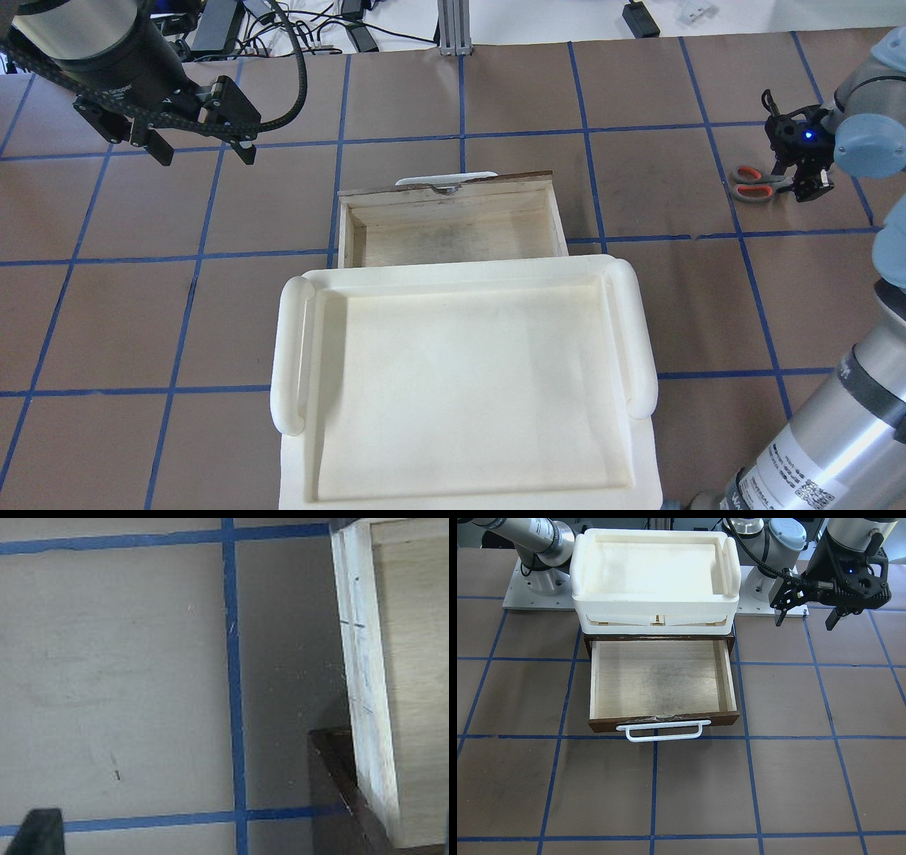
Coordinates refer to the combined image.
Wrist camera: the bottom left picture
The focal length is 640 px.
Kindly provide the distance between the surface at (388, 561) and the surface at (101, 838). Tell me briefly. Answer: The surface at (388, 561) and the surface at (101, 838) sit about 33.2cm from each other.
If I'm looking through this camera, how far away is the surface at (209, 574)? Tell me briefly. Answer: The distance from the camera to the surface at (209, 574) is 50.0cm.
In this picture, how far from the camera is the surface at (29, 663)? Tell me briefly. Answer: The surface at (29, 663) lies at roughly 51.1cm from the camera.
